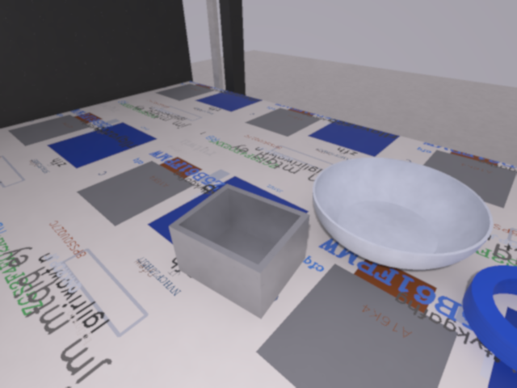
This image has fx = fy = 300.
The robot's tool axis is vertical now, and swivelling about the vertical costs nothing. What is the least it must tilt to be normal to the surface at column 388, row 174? 63°
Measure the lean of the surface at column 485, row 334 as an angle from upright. 0°
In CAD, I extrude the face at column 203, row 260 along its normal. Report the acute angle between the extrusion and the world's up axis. 90°
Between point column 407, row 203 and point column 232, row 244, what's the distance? 25.8 centimeters
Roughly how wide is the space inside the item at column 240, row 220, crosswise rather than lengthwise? 8.1 centimeters
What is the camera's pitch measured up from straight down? 55°
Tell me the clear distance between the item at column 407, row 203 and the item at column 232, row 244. 2.2 centimeters
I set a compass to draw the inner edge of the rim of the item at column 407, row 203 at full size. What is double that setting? 19.3 centimeters
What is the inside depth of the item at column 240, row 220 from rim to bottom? 5.9 centimeters
